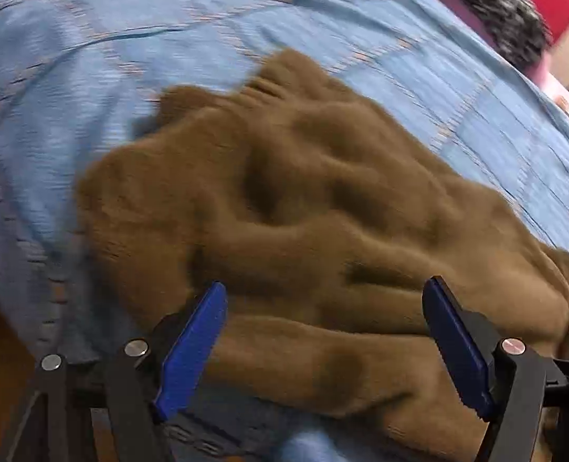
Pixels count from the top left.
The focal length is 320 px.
the depth at the spot at column 293, row 43? Reply in plain English.
Answer:
That's 301 millimetres.
Tell me how far into the scene the spot at column 545, row 388 sits, measured from the camera. Reply in plain English.
Answer:
It's roughly 50 millimetres from the lens.
Determine the distance from the spot at column 225, row 260 to the spot at column 213, row 208. Reply in plain English.
Answer:
About 23 millimetres apart.
The spot at column 259, row 204 — depth? Reply in plain English.
Answer:
That's 151 millimetres.
In this photo, does the spot at column 225, row 260 lie less than 300 millimetres from the point the shot was taken from?
Answer:
Yes.
How far off is the spot at column 329, row 143 from whoever took this picture? Reply in plain English.
Answer:
Around 169 millimetres.
Guess how far the spot at column 391, row 449 is from the lens. Reply in plain English.
Answer:
Its depth is about 145 millimetres.
